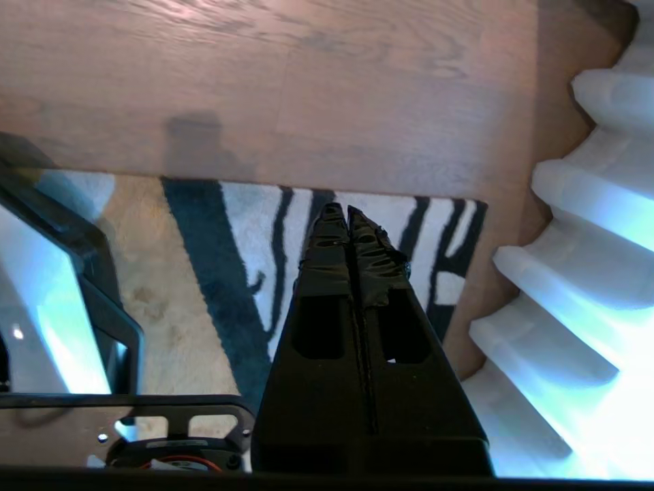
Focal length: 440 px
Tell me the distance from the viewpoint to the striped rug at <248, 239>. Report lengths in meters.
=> 0.745 m
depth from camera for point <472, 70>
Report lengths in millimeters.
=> 739 mm
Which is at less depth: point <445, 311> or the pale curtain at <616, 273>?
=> the pale curtain at <616, 273>
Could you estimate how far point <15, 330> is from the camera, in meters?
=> 0.448 m
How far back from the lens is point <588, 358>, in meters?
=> 0.768 m
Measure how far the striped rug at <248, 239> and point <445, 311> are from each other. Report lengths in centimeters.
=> 45.4 cm
